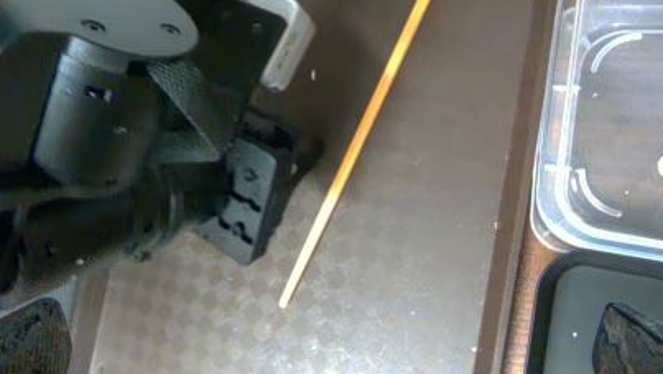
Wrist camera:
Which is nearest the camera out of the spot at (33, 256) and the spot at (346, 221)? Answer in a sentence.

Between the spot at (346, 221) and the spot at (33, 256), the nearer to the camera turns out to be the spot at (33, 256).

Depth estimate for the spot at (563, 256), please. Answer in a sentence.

Measured from the camera, the spot at (563, 256) is 29.1 centimeters away.

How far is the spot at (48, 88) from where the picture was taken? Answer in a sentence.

By my estimate, the spot at (48, 88) is 14.7 centimeters from the camera.

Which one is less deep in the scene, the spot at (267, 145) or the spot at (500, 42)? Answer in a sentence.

Looking at the spot at (267, 145) and the spot at (500, 42), what sits nearer the lens is the spot at (267, 145).

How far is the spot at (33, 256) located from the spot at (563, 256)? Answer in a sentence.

The spot at (33, 256) and the spot at (563, 256) are 25.2 centimeters apart.

